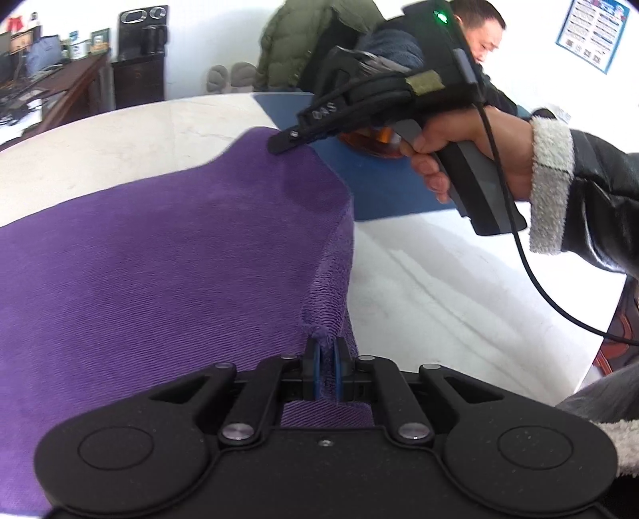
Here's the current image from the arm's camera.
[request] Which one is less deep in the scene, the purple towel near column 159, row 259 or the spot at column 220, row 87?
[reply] The nearer one is the purple towel near column 159, row 259.
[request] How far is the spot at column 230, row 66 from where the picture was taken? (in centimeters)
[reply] About 144.0 centimeters from the camera.
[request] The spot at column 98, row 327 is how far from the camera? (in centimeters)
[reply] The spot at column 98, row 327 sits about 16.4 centimeters away.
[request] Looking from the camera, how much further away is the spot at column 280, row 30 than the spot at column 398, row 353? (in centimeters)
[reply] The spot at column 280, row 30 sits 55.4 centimeters further back.
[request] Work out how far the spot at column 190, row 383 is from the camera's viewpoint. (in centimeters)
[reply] I'd estimate 8.1 centimeters.
